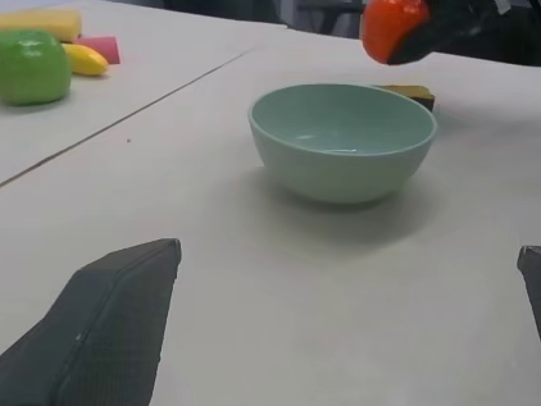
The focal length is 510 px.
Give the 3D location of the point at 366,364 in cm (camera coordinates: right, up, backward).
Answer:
(4.6, -7.7, -23.5)

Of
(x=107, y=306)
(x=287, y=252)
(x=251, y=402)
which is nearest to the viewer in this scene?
(x=107, y=306)

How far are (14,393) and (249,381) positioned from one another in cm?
17.8

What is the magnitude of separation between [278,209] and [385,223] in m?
0.072

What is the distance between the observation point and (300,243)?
31.4cm

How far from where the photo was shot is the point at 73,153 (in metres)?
0.419

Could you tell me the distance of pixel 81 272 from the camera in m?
0.080

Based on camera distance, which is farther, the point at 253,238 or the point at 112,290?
the point at 253,238

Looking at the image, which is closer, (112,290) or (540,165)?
(112,290)

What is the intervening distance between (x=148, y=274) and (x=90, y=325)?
0.065 feet

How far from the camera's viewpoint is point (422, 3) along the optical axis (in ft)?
1.421

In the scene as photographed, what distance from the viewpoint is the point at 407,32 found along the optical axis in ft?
1.454

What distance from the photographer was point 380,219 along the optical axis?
1.108 ft

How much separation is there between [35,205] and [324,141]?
0.210 m

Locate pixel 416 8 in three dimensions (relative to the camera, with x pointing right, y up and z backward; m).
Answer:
(0.125, 0.168, -0.433)

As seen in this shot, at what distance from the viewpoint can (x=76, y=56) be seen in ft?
1.795

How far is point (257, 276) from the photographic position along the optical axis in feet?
0.943

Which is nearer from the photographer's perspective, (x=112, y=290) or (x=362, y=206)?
(x=112, y=290)

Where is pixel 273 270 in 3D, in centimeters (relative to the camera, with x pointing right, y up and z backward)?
(0.2, -3.9, -29.2)

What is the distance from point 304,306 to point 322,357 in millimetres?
36

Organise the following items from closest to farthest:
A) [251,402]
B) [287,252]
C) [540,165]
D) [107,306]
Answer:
[107,306] → [251,402] → [287,252] → [540,165]

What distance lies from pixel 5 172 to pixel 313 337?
10.57 inches

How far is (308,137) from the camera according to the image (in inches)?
15.60
